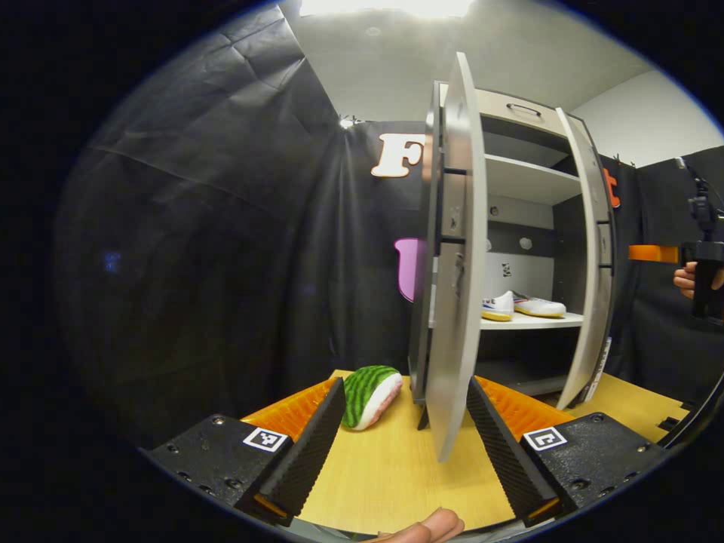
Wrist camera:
Input: Give me the direct distance from the spot at pixel (385, 142) to the spot at pixel (356, 329). Use centimetres.
Output: 105.4 centimeters
Input: The spot at pixel (291, 128) is how far from the camera, in centimetres?
Output: 65.3 centimeters
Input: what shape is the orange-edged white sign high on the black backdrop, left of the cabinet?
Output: letter F
Input: the shoe cabinet at (519, 121) or the spot at pixel (289, 240) nearer to camera
Output: The shoe cabinet at (519, 121)
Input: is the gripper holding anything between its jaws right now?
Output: No, the jaws are open and not gripping anything.
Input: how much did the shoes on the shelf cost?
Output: can't tell from a photo
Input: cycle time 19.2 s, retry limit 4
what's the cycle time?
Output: The cycle time is 19.2 s.
